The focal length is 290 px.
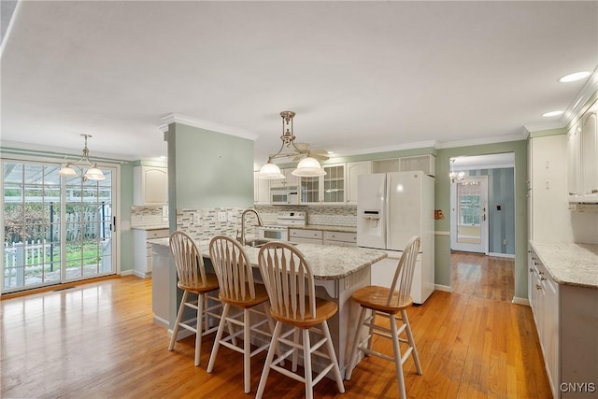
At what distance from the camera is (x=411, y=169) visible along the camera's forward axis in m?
4.59

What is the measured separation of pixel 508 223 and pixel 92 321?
26.4ft

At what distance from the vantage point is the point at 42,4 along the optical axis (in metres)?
1.28

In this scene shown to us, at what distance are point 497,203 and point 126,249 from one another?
8.16m

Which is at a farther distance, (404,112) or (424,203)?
(424,203)

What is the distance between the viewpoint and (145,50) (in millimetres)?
1672

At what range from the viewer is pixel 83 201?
5043mm

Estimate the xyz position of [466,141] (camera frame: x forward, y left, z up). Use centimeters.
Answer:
(405, -234, 81)

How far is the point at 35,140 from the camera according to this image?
4129 mm

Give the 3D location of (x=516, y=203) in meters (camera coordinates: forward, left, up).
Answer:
(3.79, -2.84, -0.05)

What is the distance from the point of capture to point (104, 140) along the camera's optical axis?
162 inches

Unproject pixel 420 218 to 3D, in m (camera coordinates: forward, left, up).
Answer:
(3.64, -1.51, -0.23)

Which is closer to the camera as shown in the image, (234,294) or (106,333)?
(234,294)

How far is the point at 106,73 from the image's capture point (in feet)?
6.43

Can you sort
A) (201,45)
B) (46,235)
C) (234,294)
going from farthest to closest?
(46,235), (234,294), (201,45)

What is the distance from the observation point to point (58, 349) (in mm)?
2664

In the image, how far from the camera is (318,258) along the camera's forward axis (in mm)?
2363

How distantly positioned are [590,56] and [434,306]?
9.72 ft

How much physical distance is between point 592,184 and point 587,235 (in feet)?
4.01

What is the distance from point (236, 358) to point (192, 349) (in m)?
0.47

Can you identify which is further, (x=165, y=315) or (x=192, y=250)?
(x=165, y=315)

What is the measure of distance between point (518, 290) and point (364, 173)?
102 inches

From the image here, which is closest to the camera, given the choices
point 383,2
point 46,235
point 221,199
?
point 383,2
